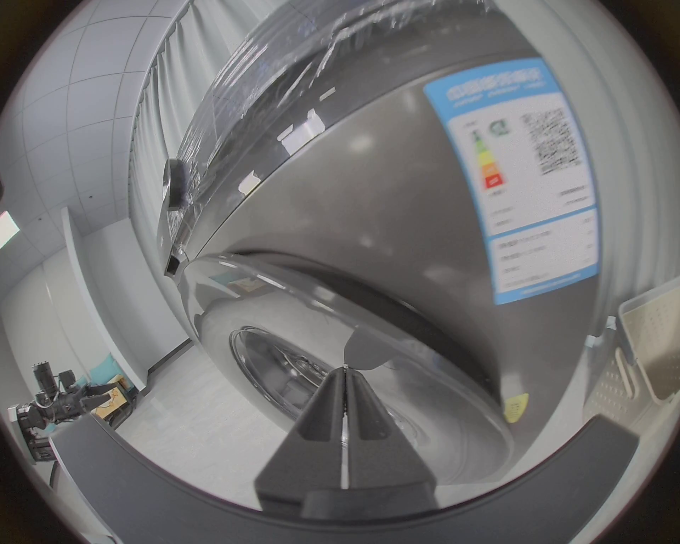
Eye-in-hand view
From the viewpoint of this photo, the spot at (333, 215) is 4 in away.
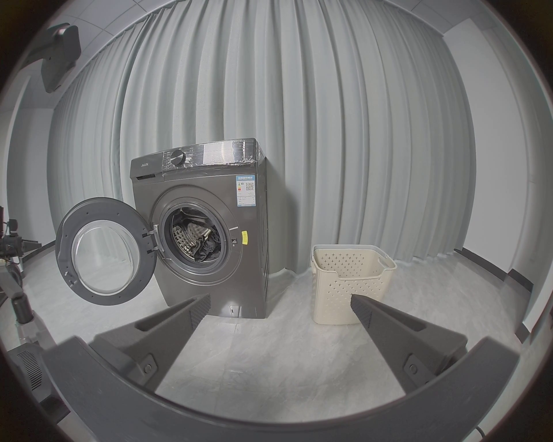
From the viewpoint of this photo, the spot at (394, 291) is 31 in away.
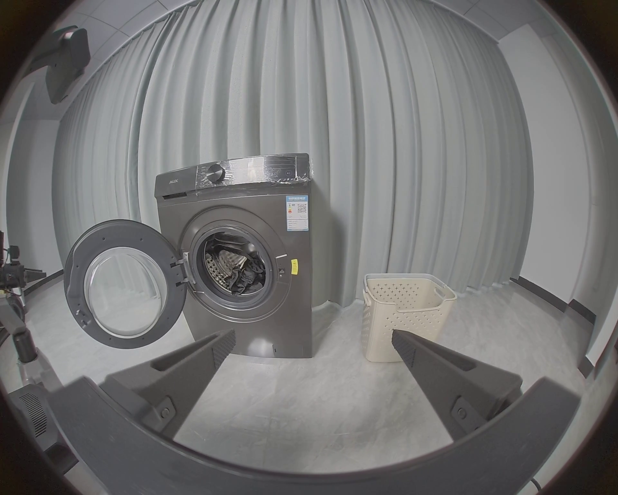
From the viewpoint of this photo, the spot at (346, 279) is 41 in away.
